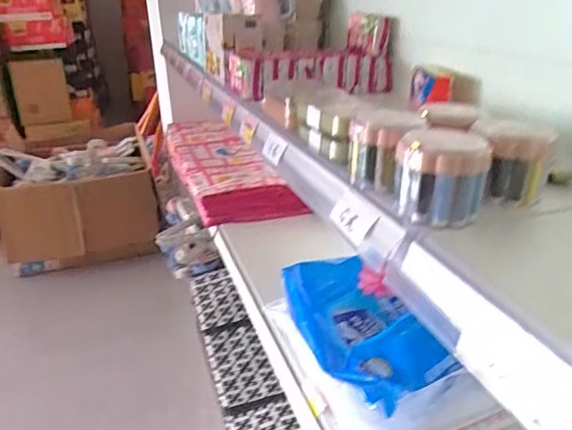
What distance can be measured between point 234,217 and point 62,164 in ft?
4.753

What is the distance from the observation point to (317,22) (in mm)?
1182

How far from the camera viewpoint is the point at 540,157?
45.5cm

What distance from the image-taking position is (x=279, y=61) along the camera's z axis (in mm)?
889

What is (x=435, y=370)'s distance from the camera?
68.0cm

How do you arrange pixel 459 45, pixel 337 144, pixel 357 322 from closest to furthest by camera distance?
pixel 337 144 → pixel 357 322 → pixel 459 45

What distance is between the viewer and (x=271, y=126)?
0.751 metres

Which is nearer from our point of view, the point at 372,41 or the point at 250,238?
the point at 372,41

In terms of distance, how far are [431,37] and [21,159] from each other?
88.55 inches

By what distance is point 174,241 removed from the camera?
172.8 centimetres

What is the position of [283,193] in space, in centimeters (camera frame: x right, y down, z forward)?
(-0.7, -6.2, 146.4)

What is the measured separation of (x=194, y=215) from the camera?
5.928ft

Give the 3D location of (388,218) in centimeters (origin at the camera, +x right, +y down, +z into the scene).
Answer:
(9.0, 0.3, 44.6)

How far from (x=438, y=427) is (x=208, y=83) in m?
0.852

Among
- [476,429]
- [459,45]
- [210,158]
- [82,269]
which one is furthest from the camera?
[82,269]

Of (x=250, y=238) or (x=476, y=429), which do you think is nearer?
(x=476, y=429)

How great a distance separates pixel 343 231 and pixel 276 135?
0.874ft

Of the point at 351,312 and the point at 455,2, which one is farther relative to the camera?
the point at 455,2

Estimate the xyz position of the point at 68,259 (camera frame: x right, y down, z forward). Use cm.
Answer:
(-98.6, 20.1, 230.2)

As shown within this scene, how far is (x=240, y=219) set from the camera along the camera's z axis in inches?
56.90

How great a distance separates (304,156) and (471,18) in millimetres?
516

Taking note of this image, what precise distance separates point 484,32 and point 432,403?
0.615 meters

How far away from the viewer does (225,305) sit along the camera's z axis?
154.9cm
